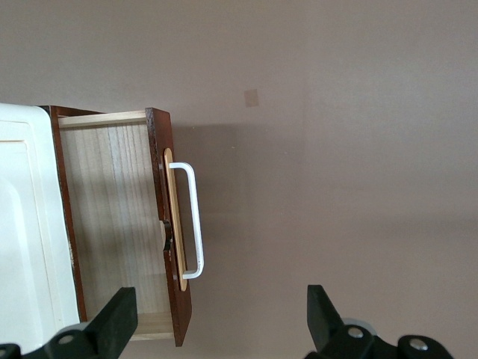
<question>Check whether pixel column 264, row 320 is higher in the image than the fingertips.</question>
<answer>No.</answer>
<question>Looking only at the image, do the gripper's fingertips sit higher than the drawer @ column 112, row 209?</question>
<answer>No.</answer>
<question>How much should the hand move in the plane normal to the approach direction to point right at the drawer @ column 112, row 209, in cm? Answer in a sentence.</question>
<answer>Aligning the claw with the drawer @ column 112, row 209 in the end effector's frame takes 17.7 centimeters left and 3.0 centimeters down.</answer>
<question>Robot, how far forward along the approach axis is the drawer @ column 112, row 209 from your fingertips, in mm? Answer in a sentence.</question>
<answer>The gripper's remaining advance to be level with the drawer @ column 112, row 209 is 264 millimeters.</answer>
